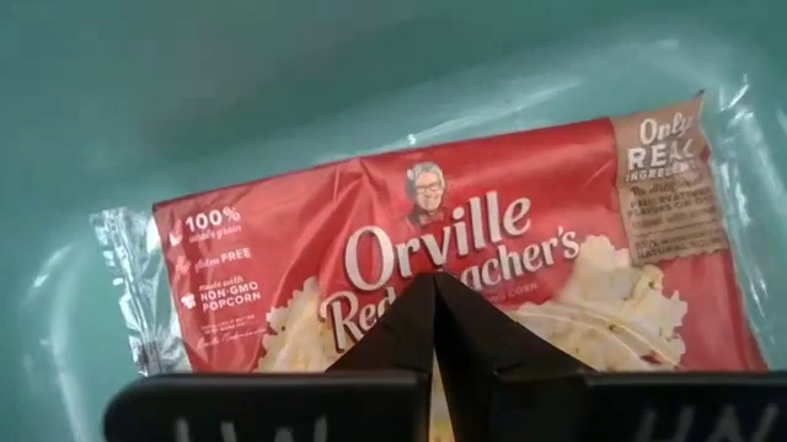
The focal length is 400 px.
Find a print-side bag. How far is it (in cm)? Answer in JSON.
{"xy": [563, 214], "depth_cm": 11.5}
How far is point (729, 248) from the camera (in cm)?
11.5
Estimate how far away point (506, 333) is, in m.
0.069
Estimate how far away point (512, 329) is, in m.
0.070
